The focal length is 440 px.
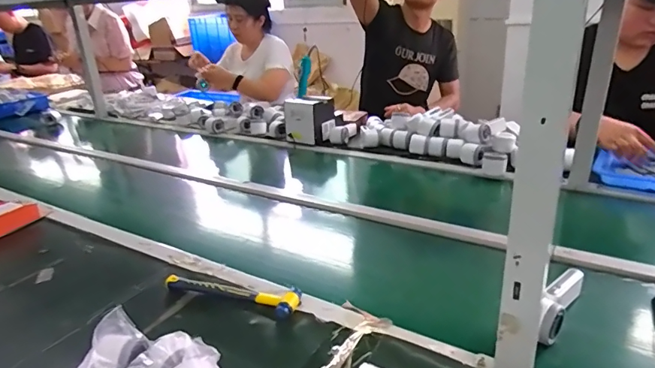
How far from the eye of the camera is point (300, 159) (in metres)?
1.533

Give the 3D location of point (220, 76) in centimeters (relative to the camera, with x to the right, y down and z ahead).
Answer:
(-46.8, -46.8, 192.3)

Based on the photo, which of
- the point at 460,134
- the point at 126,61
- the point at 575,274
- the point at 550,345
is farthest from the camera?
the point at 126,61

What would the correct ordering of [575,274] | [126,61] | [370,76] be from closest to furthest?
[575,274], [370,76], [126,61]

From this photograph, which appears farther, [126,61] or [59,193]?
[126,61]

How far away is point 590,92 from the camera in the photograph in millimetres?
986

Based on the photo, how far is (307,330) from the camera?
65.4cm

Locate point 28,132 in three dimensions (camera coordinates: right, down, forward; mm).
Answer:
(-1380, -238, 2032)

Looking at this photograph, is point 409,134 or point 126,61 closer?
point 409,134

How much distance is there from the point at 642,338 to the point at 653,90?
104.4 centimetres

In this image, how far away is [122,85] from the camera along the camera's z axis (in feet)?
8.168

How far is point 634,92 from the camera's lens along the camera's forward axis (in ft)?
4.639

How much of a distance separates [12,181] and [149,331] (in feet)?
5.637

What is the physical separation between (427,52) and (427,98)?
17.8cm

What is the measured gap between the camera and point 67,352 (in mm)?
675

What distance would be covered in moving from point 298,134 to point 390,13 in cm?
58.9

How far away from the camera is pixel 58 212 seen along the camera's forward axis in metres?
1.101

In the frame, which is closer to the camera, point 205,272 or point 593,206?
point 205,272

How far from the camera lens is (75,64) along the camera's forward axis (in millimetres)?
2373

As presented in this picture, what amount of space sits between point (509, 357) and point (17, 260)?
3.008 ft

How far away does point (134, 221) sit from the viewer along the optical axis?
5.549ft

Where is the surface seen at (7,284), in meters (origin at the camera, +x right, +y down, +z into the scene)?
(-0.587, 0.184, 0.806)

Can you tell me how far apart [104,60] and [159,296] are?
6.639 feet
